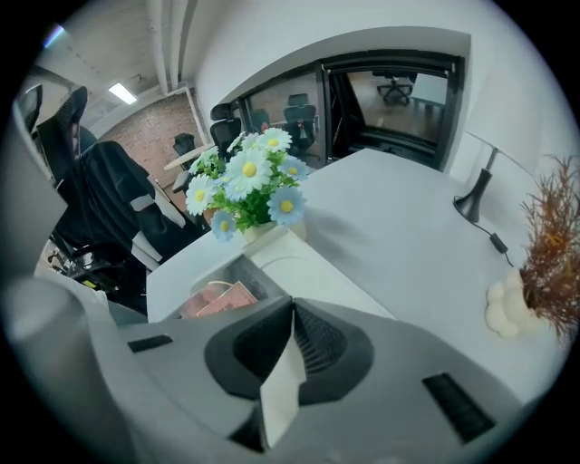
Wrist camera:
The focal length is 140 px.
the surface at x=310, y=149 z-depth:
1315 millimeters
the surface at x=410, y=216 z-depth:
247 millimeters
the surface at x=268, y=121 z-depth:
1533 millimeters
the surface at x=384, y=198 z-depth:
300 millimeters
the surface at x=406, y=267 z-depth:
176 millimeters
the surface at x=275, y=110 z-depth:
1309 millimeters
